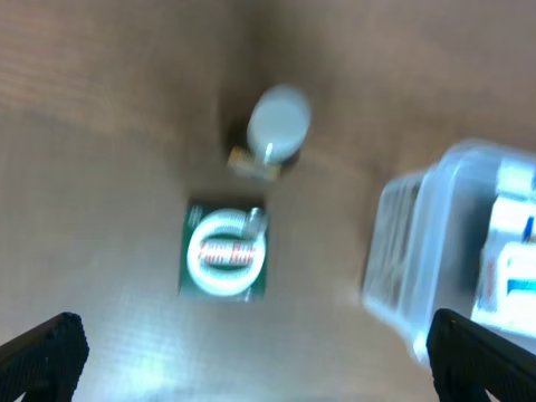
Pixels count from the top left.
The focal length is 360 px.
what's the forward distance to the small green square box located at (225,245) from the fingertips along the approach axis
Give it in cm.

Roughly 15.6 cm ahead of the tips.

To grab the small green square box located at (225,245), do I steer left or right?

Hmm, left.

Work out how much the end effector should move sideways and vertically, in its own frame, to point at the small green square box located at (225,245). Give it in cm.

Move 1.7 cm left and 7.4 cm down.

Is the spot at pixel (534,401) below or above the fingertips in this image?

The spot at pixel (534,401) appears below the fingertips in the image.

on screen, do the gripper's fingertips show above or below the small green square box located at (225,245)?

The gripper's fingertips appear below the small green square box located at (225,245) in the camera image.

